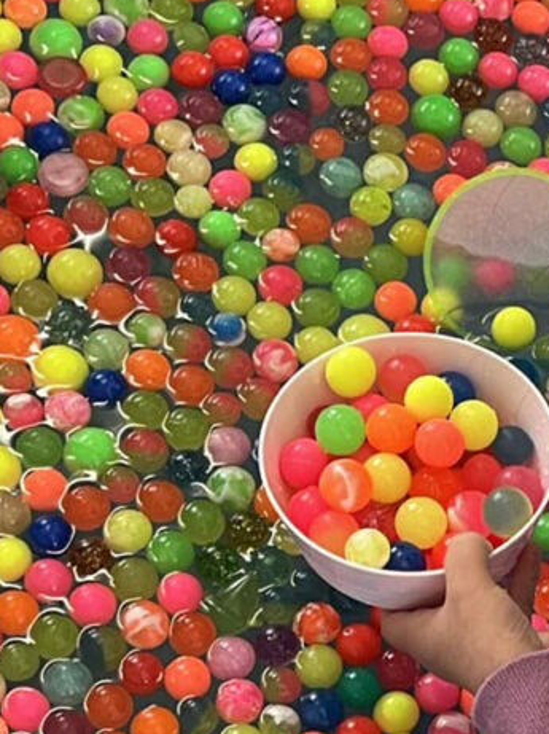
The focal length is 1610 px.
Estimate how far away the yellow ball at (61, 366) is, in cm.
94.3
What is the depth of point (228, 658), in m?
0.884
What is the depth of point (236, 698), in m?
0.873
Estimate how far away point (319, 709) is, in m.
0.876
